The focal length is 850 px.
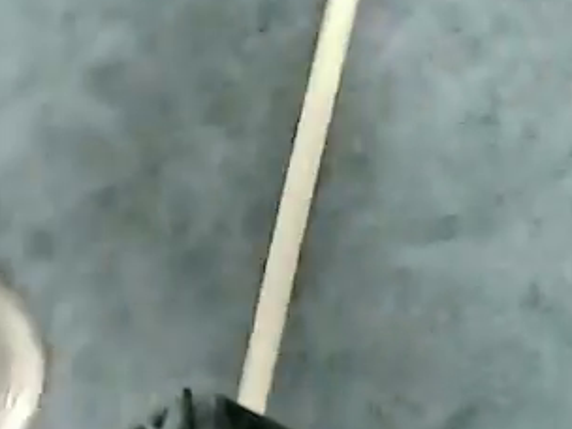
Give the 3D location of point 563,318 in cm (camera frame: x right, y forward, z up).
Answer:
(4.8, 14.7, -1.8)

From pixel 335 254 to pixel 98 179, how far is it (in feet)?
0.151

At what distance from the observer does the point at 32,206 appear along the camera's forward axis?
0.160 m

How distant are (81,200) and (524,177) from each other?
0.262 ft

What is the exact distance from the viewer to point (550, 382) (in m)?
0.148

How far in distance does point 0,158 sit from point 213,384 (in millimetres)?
58

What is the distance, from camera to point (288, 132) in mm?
153

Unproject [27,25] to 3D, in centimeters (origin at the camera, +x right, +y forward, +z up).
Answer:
(-4.7, 15.9, 3.4)

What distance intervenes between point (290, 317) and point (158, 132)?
0.136 feet

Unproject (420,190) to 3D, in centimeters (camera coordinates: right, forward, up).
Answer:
(2.4, 15.1, 0.4)

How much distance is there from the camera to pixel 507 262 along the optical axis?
149 millimetres

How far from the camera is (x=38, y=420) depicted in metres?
0.162

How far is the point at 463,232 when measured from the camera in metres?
0.150

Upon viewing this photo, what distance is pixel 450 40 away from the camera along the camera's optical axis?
0.149m

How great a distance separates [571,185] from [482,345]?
0.031m

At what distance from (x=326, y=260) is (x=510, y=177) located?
3.5 cm

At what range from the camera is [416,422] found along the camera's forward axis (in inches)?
5.98

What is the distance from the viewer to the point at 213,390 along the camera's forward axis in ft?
0.515
